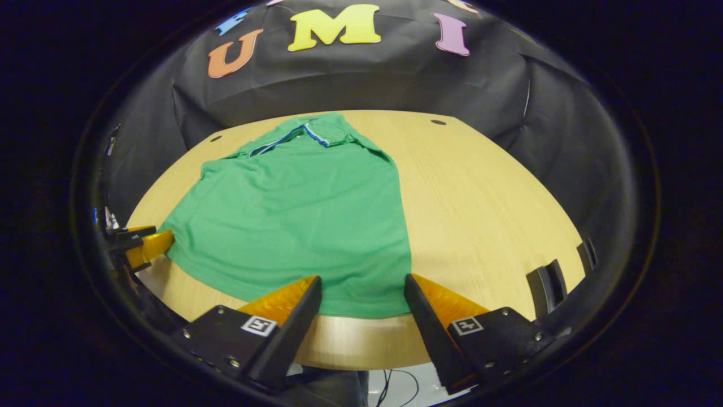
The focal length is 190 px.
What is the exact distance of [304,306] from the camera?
0.335ft

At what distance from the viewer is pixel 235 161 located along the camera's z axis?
0.311 metres

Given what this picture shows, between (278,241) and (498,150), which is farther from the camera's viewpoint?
(498,150)

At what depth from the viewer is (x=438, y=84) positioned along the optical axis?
501mm

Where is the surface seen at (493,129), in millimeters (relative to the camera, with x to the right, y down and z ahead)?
(614, -420, 609)

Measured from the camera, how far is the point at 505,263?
0.506ft

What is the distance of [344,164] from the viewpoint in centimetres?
28.9

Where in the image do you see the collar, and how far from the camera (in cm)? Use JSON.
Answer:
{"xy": [299, 133], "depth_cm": 39.6}

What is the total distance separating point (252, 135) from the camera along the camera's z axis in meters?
0.457

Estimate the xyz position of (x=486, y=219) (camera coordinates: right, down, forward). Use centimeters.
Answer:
(16.6, 1.6, 20.4)

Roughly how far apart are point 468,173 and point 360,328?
1.018 feet

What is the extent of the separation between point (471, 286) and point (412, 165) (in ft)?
0.755

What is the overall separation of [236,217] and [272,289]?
0.128 metres

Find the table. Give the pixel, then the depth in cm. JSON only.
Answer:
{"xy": [486, 215], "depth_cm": 20.9}

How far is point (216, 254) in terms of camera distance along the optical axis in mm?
158

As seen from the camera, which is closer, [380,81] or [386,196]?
[386,196]

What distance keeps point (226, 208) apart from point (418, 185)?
0.942 feet

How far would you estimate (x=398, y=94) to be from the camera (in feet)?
1.823

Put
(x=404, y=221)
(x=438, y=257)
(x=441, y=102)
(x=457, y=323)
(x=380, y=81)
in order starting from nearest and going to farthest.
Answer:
(x=457, y=323)
(x=438, y=257)
(x=404, y=221)
(x=380, y=81)
(x=441, y=102)
